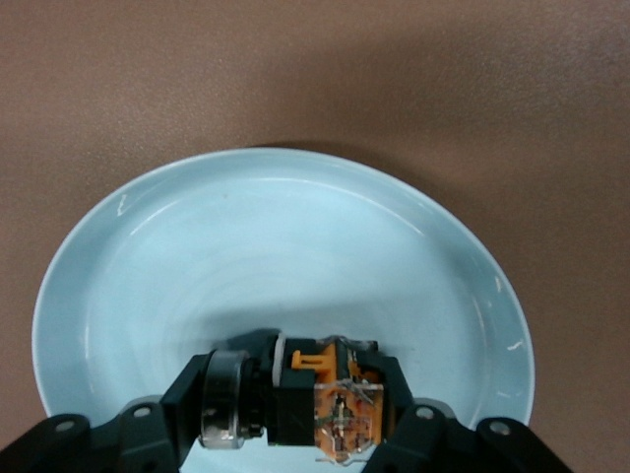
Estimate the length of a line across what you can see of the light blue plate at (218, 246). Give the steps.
Real size ≈ 16.3 cm
Edges: (43, 285), (511, 288)
Apparent size = √((511 − 43)² + (288 − 285)²) = 468 px
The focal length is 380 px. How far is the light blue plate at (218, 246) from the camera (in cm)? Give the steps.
Depth = focal length × real size / apparent size = 380 × 16.3 / 468 = 13.2 cm
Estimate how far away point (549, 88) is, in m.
0.122
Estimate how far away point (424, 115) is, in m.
0.127
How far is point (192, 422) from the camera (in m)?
0.131
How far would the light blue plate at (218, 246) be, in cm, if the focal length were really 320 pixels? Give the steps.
Depth = focal length × real size / apparent size = 320 × 16.3 / 468 = 11.1 cm
